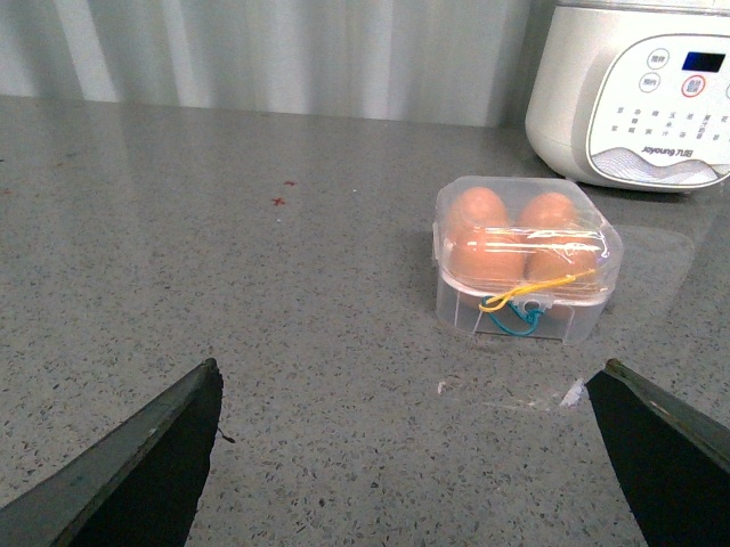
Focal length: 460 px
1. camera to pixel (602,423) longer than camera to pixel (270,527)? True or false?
False.
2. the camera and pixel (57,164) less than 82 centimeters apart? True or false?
True.
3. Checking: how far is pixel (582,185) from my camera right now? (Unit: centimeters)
49.8
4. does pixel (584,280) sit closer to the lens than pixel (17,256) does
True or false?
True.
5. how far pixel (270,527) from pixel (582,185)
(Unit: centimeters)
47.2
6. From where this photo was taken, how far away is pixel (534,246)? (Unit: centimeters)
24.4
